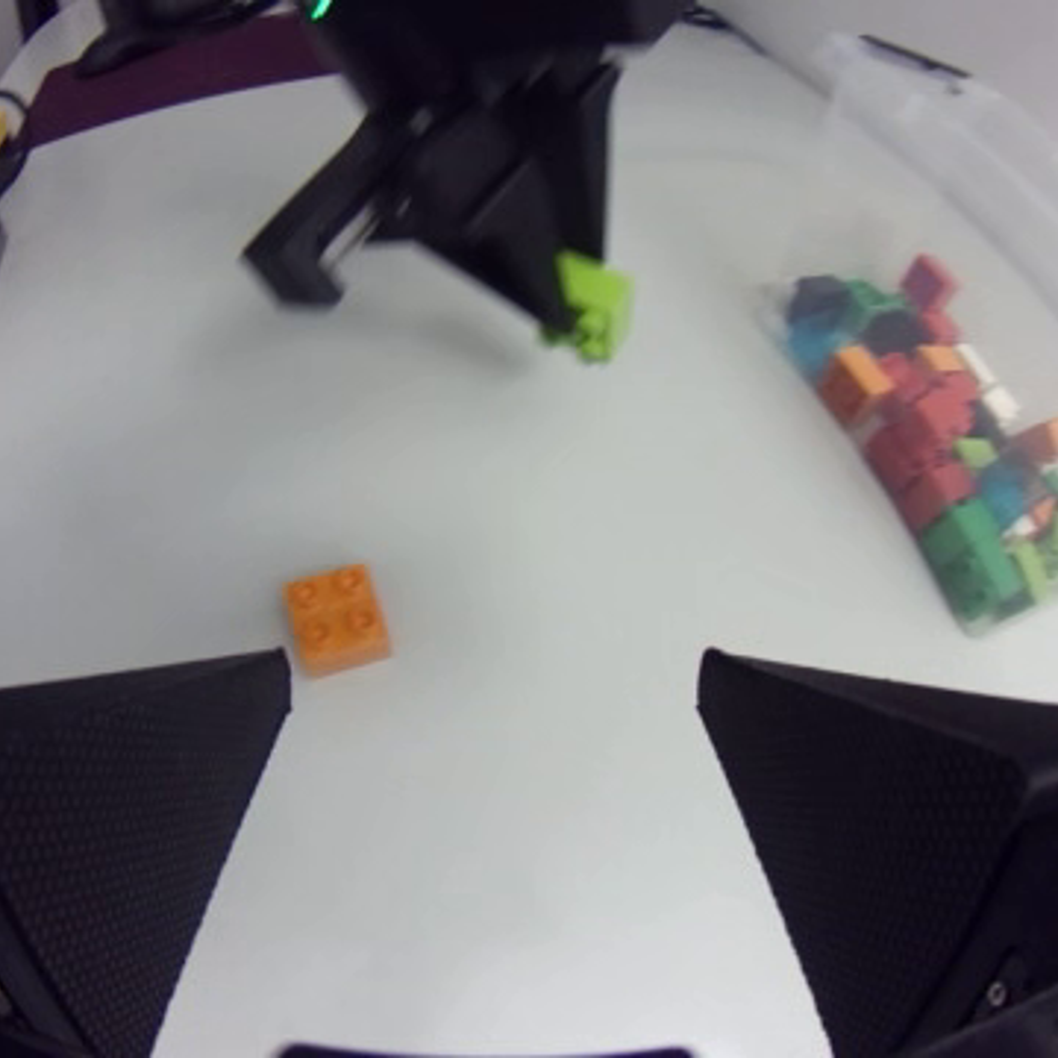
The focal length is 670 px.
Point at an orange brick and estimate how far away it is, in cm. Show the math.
Pixel: (339, 618)
Opposite edges: (321, 570), (349, 669)
Size in pixels = √((349 - 321)² + (669 - 570)²) = 103 px
Physical size ≈ 3.7 cm
Distance from the camera = focal length × physical size / size in pixels = 670 × 3.7 / 103 = 24.1 cm
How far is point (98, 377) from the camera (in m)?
0.294
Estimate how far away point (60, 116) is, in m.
0.459
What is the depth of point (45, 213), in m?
0.371
